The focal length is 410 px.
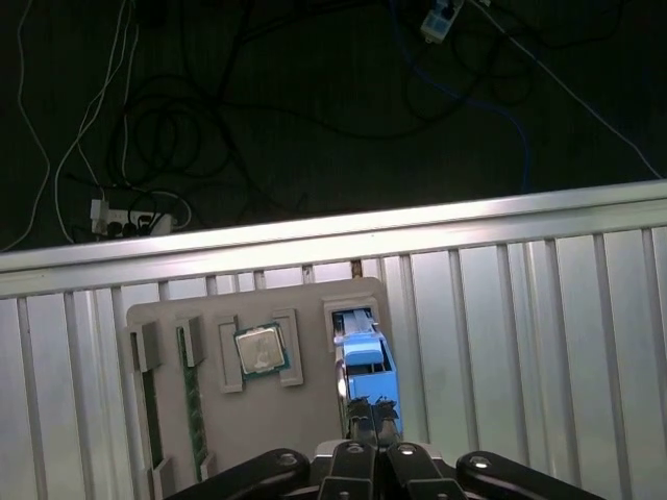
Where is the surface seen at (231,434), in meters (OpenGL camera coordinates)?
(-0.081, -0.144, -0.328)

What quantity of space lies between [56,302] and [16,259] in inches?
1.92

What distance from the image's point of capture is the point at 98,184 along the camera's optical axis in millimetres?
1169

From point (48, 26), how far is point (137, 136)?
40.8 cm

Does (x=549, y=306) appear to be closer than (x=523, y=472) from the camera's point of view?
No

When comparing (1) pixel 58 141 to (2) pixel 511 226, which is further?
(1) pixel 58 141

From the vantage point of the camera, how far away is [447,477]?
105 mm

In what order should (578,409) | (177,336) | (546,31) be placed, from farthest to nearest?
(546,31), (578,409), (177,336)

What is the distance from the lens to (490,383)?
0.333 meters

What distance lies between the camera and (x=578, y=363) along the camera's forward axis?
1.091 feet

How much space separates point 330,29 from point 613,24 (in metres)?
0.785

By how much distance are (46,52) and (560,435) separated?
1.498 m

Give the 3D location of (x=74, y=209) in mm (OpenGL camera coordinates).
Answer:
(-742, 129, -1172)

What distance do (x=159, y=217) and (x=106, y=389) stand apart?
898 mm

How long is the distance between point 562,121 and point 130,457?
1.262m

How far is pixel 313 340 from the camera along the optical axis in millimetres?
327

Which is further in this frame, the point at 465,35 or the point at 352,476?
the point at 465,35

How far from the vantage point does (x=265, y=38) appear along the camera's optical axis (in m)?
1.139

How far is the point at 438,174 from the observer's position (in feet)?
3.764

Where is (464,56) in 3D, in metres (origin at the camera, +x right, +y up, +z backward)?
(0.364, 0.551, -1.138)

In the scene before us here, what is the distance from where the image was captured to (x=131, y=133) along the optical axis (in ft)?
3.812

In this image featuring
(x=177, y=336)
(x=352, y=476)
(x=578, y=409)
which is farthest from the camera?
(x=578, y=409)

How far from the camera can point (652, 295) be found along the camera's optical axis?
1.090 feet
